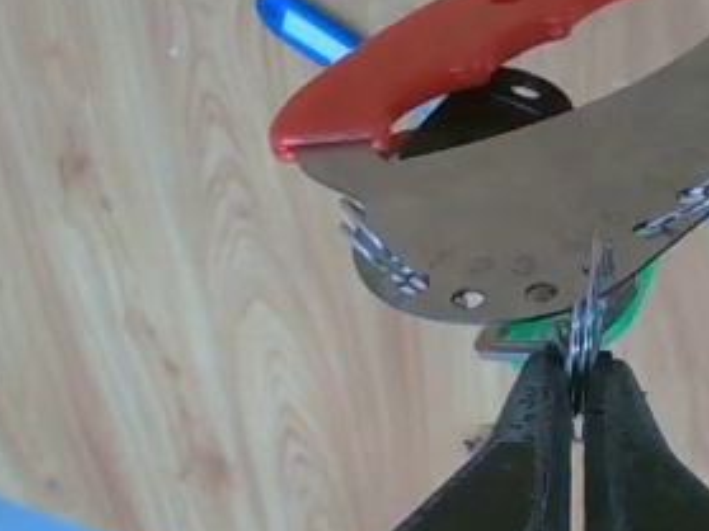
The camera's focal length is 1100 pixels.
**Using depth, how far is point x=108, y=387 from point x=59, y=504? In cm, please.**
14.9

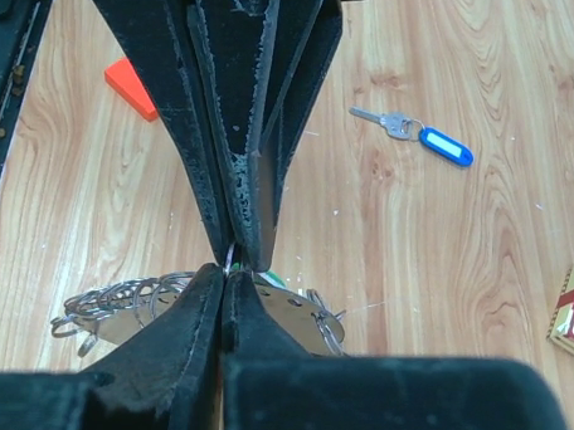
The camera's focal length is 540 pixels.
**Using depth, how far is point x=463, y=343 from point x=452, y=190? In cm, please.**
12.2

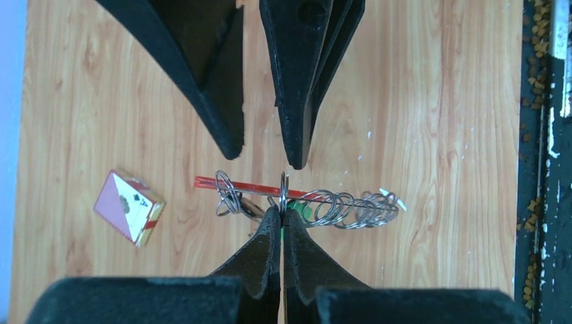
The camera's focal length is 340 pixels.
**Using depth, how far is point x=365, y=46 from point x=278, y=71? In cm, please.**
28.7

